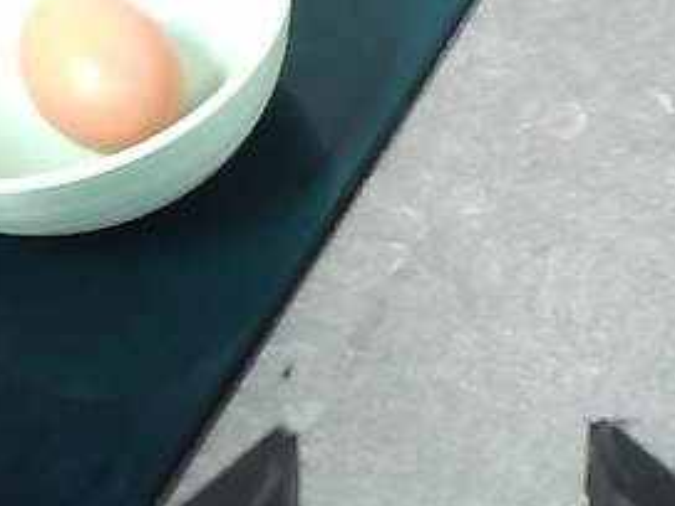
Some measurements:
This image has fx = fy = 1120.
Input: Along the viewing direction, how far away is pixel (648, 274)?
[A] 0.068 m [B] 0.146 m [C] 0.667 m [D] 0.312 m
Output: D
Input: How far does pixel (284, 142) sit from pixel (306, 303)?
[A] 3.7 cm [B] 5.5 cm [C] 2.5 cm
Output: B
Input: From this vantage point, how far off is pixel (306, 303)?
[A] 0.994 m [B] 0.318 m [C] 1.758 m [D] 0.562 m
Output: B
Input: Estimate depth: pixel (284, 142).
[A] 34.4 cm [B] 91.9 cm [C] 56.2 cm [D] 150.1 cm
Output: A
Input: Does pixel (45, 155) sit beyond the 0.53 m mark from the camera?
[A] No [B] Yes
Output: A
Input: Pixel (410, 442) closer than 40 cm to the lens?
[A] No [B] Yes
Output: B
